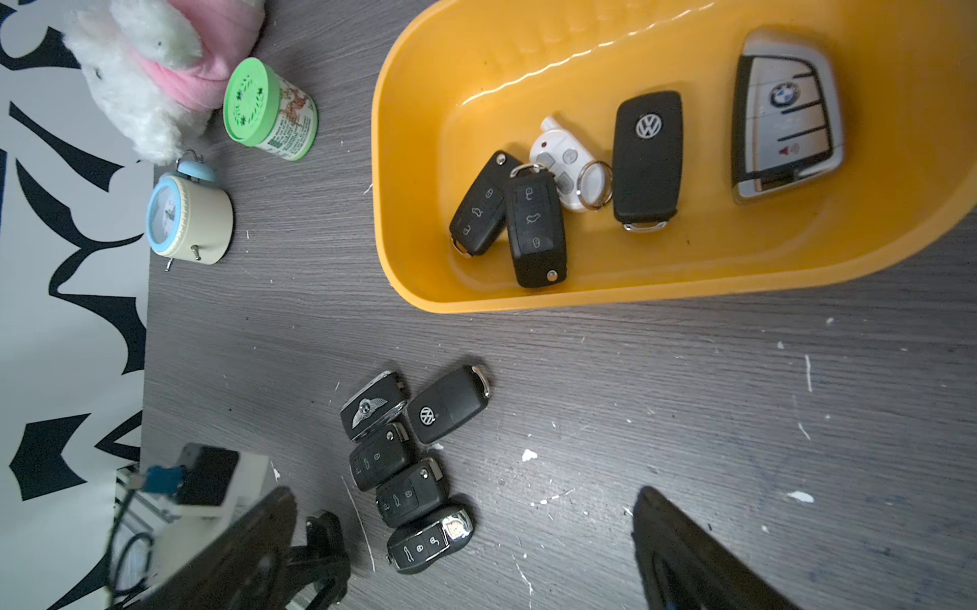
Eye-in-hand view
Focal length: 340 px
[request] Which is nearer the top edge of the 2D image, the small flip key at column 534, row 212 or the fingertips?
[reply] the small flip key at column 534, row 212
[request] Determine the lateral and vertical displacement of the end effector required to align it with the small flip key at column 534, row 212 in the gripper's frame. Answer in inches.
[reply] right: 1.3 inches, up: 1.7 inches
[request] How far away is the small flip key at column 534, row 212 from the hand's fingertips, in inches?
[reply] 6.0 inches
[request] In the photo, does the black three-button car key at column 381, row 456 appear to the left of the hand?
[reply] yes
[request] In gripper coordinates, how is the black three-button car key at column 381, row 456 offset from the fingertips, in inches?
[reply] left: 3.0 inches, down: 5.3 inches, forward: 5.2 inches
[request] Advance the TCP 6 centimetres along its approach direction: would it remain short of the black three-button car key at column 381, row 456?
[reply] yes
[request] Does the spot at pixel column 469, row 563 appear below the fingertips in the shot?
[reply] yes
